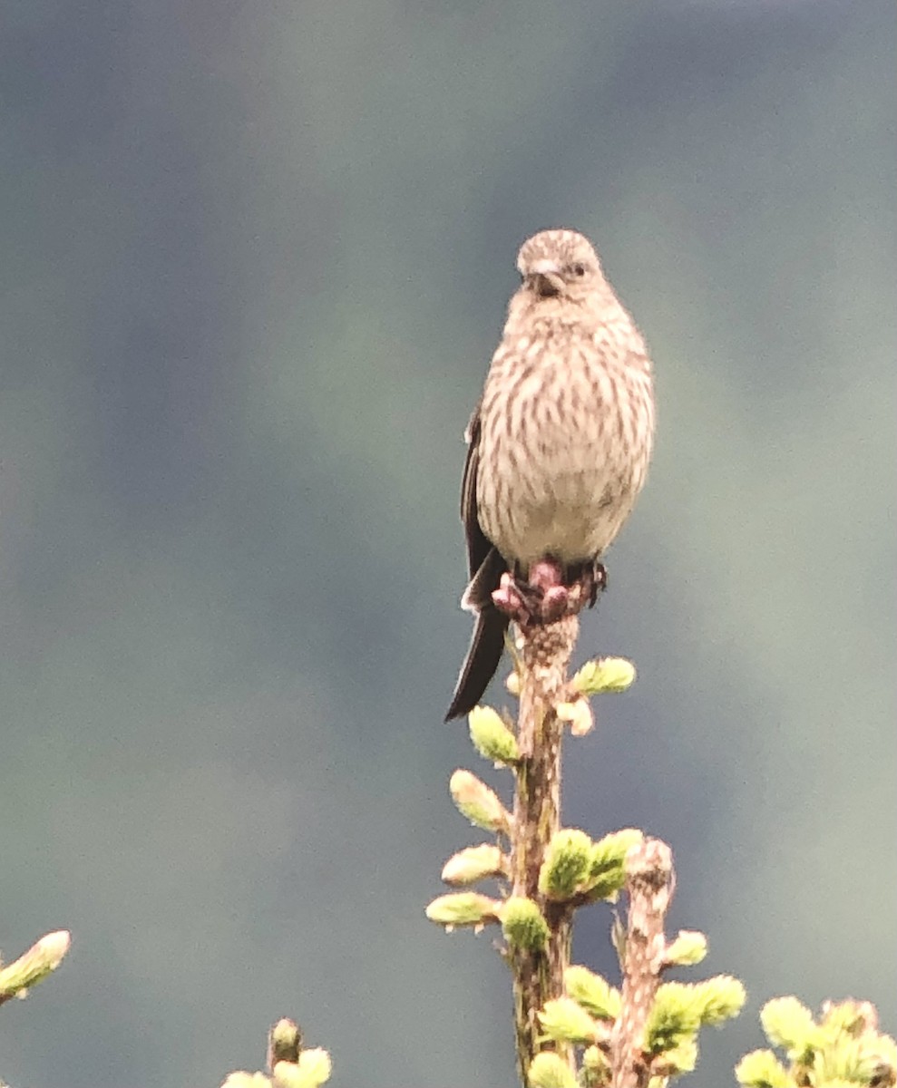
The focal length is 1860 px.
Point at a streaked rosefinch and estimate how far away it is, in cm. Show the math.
Location: (550, 448)
Opposite edges: (468, 709), (590, 244)
Size in the image = √((590 - 468)² + (709 - 244)²) = 481 px
Real size ≈ 13.8 cm
Distance from the camera = focal length · real size / size in the image = 1860 · 13.8 / 481 = 53.4 cm
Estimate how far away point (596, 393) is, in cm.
52.5
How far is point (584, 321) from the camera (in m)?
0.538
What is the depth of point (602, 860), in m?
0.335
